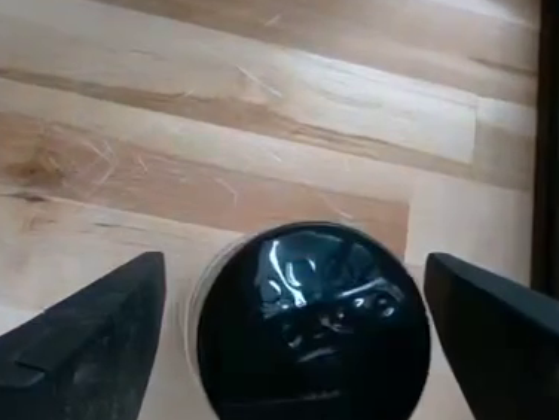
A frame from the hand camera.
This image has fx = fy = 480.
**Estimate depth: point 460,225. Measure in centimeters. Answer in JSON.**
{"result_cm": 22.4}

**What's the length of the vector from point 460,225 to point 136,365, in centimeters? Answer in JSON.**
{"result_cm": 17.5}

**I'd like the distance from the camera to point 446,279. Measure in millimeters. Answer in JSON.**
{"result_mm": 98}

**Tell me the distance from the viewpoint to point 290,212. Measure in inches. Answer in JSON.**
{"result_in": 8.2}

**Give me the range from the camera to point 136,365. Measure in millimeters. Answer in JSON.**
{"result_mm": 88}

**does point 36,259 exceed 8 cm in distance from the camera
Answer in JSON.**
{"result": true}

